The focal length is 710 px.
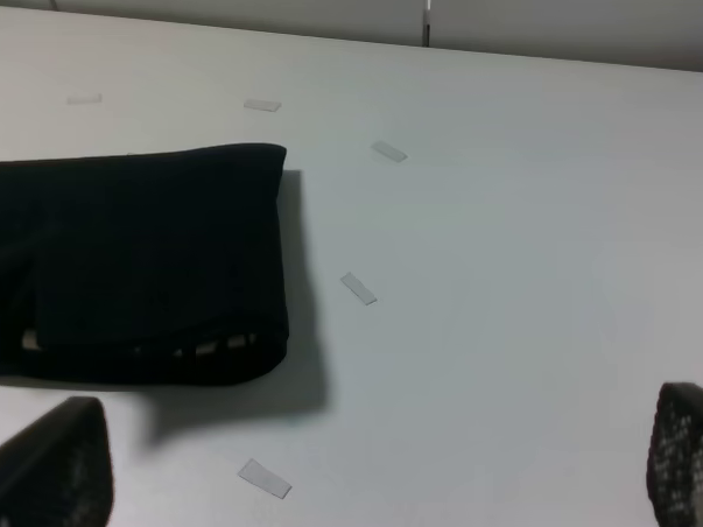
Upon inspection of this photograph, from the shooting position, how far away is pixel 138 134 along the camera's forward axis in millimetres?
620

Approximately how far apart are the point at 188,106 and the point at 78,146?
0.329ft

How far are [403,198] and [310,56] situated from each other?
21.9 cm

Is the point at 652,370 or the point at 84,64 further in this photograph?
the point at 84,64

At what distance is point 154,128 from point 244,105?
0.268 feet

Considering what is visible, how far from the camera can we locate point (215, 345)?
1.449 ft

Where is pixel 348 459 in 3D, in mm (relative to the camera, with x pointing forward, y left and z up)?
(412, 2, -113)

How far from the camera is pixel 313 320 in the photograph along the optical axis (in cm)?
47.9

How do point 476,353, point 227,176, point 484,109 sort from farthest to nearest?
point 484,109
point 227,176
point 476,353

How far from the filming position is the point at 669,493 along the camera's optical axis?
0.398ft

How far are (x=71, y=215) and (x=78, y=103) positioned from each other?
202 mm

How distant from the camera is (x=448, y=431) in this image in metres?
0.421

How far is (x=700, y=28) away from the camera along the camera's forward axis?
2.077ft

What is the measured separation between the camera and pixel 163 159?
546mm

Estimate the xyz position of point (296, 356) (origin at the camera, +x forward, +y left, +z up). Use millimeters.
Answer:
(460, 35, -60)

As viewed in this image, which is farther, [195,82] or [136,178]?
[195,82]

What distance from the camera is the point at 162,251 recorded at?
462mm

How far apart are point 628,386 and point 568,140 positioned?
0.783 feet

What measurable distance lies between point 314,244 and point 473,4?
296mm

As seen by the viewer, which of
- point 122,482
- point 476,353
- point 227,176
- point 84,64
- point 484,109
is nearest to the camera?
point 122,482

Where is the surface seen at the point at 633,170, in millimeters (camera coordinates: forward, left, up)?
(566, -224, 74)

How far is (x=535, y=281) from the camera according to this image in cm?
49.4

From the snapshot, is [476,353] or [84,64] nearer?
[476,353]
